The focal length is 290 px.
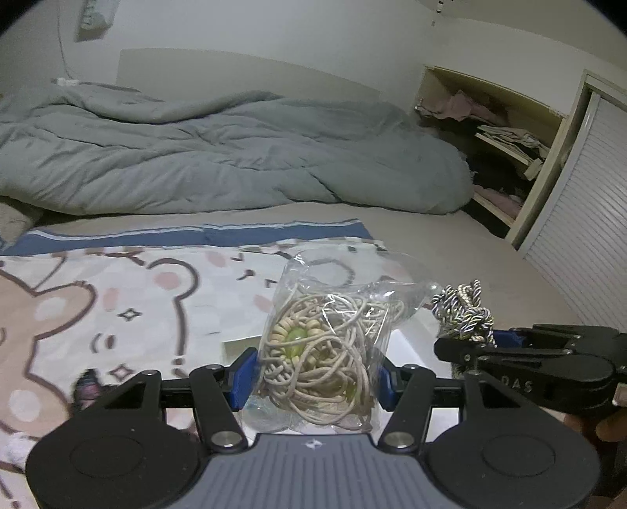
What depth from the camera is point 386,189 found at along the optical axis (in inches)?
36.04

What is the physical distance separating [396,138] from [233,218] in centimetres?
80.8

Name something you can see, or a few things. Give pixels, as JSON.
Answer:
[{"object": "bagged cord", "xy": [317, 348]}]

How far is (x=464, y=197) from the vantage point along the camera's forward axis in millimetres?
1083

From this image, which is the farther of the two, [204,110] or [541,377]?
[204,110]

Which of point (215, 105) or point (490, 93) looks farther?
point (490, 93)

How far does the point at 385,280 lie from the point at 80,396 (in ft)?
1.831

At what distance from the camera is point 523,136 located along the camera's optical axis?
0.880 meters

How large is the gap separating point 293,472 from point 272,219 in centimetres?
69.9

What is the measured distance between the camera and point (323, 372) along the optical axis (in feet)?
0.404

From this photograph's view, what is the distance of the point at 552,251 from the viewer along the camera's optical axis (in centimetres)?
85.6

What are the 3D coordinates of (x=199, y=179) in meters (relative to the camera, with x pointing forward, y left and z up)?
(0.651, 0.280, 0.263)

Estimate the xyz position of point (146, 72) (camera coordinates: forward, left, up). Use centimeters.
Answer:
(73.9, 62.6, 80.3)

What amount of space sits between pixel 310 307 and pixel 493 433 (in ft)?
0.319

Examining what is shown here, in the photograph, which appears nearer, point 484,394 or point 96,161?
point 484,394

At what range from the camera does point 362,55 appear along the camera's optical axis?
1025 millimetres

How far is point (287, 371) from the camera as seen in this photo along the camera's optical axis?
0.126m

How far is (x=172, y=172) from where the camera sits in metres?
0.615
